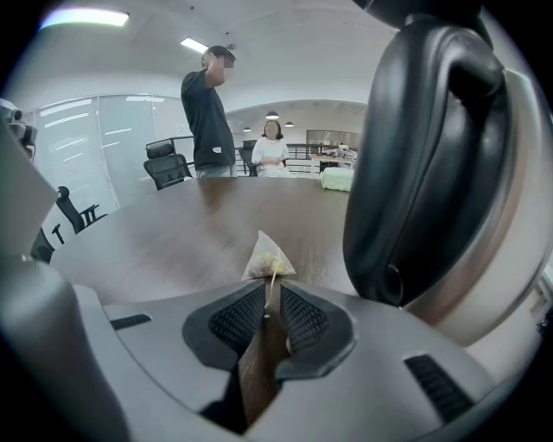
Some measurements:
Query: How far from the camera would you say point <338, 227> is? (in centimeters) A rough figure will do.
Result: 23 centimeters, roughly.
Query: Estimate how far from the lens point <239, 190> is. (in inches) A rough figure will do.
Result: That's 17 inches.
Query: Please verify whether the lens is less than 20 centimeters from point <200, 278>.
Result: Yep.
